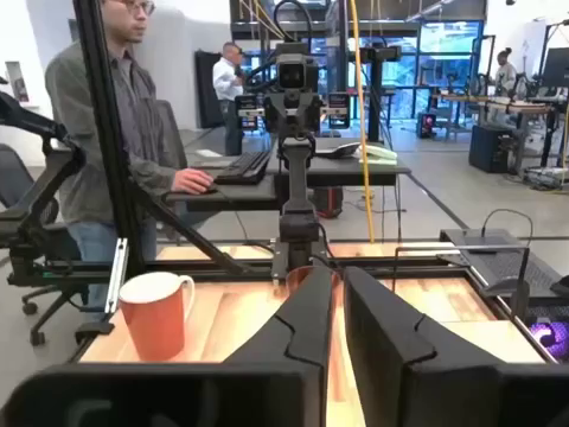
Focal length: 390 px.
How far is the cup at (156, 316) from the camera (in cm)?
59.1
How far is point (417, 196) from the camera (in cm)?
409.4
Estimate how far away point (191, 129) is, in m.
5.565
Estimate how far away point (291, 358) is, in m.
0.060
